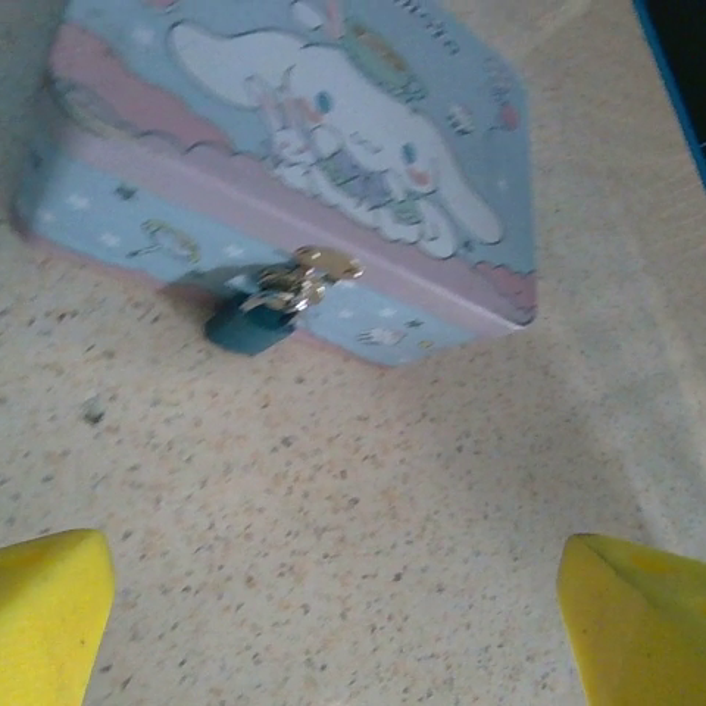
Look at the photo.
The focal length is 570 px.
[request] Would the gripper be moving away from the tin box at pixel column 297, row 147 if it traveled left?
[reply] nope
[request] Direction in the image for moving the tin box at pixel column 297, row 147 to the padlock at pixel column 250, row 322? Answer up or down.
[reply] down
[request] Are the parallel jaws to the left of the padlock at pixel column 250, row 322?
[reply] nope
